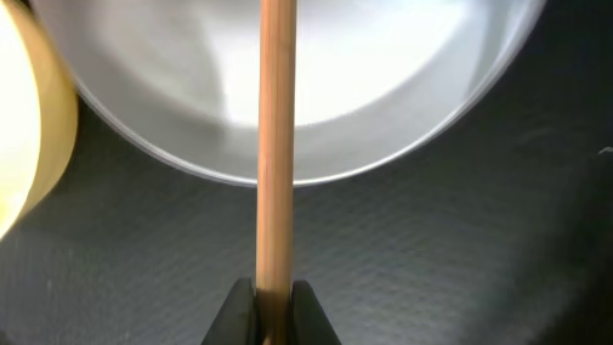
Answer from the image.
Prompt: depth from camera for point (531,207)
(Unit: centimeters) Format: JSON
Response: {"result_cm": 17.3}

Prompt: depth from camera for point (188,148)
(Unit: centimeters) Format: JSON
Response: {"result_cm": 14.8}

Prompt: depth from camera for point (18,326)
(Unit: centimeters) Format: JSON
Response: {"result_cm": 17.7}

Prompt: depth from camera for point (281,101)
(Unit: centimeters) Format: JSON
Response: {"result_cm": 8.2}

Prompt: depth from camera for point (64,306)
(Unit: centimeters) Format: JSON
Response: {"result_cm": 17.6}

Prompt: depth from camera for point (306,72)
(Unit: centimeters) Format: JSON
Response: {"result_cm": 15.8}

